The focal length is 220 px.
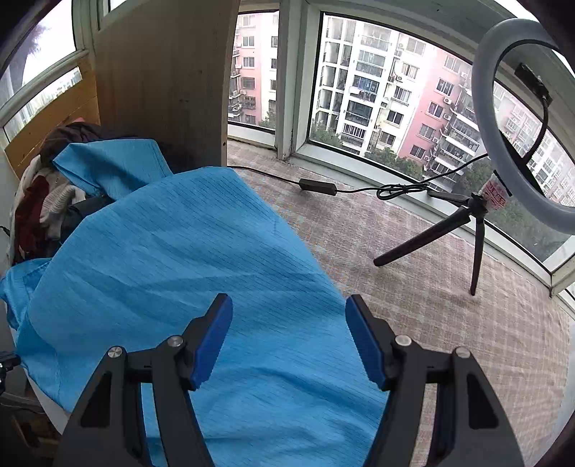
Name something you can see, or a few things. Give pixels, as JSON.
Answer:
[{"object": "wooden board", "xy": [162, 90]}, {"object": "small tripod", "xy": [478, 216]}]

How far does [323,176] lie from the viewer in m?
0.392

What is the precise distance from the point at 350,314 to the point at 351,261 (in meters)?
0.203

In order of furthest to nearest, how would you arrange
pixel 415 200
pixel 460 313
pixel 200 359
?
pixel 415 200
pixel 460 313
pixel 200 359

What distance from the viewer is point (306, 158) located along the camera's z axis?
1.347 ft

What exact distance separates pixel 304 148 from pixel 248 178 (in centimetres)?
13.0

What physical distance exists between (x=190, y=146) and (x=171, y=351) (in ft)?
1.213

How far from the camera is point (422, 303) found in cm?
26.6

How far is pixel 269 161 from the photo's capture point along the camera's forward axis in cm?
40.9

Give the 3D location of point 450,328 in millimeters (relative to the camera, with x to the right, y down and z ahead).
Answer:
(244, 130, 243)

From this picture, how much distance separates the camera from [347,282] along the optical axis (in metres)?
0.284

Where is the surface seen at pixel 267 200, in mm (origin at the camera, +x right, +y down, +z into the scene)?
(-32, -65, 355)

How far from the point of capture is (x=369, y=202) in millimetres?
362

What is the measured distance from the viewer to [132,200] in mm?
210

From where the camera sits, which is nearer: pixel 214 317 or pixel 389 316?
pixel 214 317

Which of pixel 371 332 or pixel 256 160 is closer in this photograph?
pixel 371 332

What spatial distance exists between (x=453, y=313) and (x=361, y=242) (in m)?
0.192

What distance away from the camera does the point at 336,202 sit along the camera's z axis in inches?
14.11
